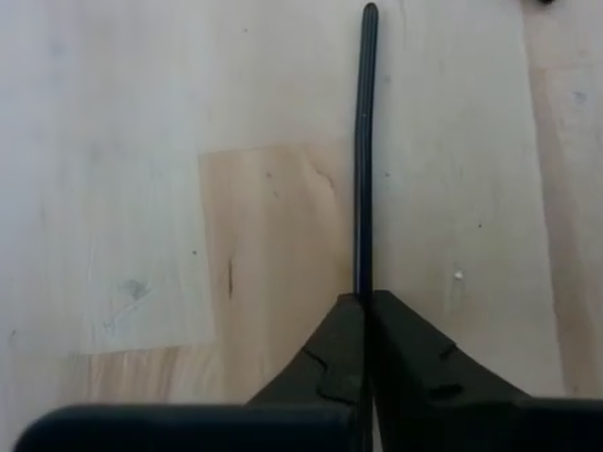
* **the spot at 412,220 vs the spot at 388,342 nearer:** the spot at 388,342
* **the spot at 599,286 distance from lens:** 97 millimetres
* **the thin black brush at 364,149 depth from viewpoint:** 99 millimetres
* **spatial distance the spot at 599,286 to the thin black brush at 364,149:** 63 millimetres
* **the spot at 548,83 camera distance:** 98 millimetres
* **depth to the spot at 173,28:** 101 millimetres
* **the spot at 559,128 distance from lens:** 98 millimetres
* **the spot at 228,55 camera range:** 101 millimetres
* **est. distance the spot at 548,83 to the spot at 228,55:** 74 millimetres
